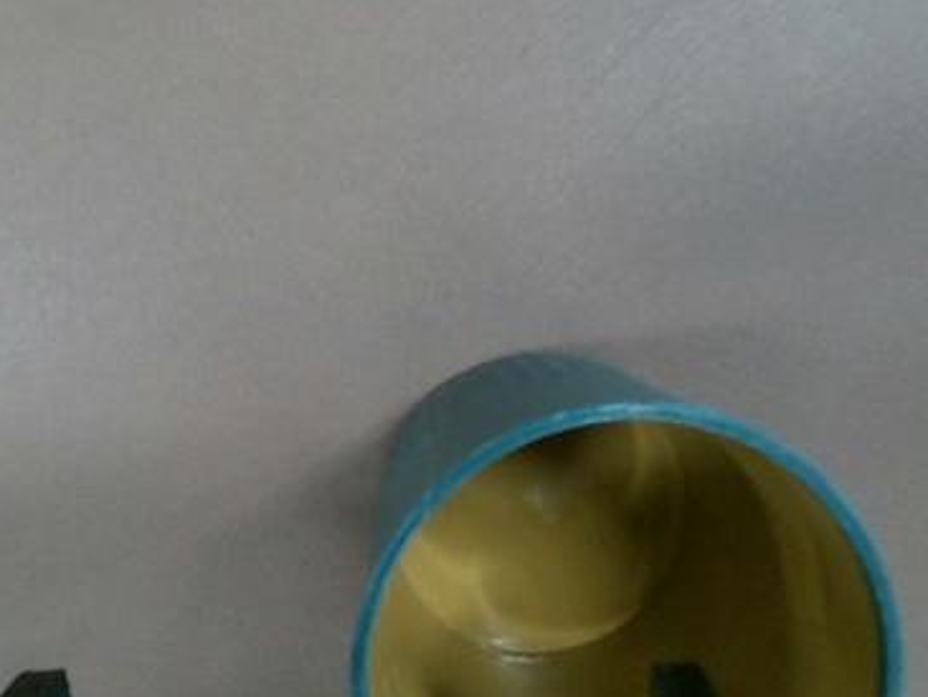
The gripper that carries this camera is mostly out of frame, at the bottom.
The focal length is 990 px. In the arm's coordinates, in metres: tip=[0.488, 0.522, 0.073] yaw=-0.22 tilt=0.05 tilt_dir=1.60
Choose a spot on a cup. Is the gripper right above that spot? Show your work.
Cup: at (592, 530)
Going straight down, the gripper lands at: (362, 683)
Gap right in the picture ~ 0.050 m
Gap up in the picture ~ 0.006 m
Picture right, in the arm's axes = (cos(yaw), sin(yaw)) = (cos(-0.22), sin(-0.22)) = (0.976, -0.218)
Picture up, in the arm's axes = (-sin(yaw), cos(yaw)) = (0.218, 0.976)
Move = gap right * picture right + gap up * picture up = 0.050 * (0.976, -0.218) + 0.006 * (0.218, 0.976) = (0.050, -0.005) m
New position = tip + move = (0.488, 0.522) + (0.050, -0.005) = (0.538, 0.517) m
Length of the move = sqrt(0.050**2 + (-0.005)**2) = 0.050 m
Lined up (within 0.02 m)? 0.050 >= 0.02, so no
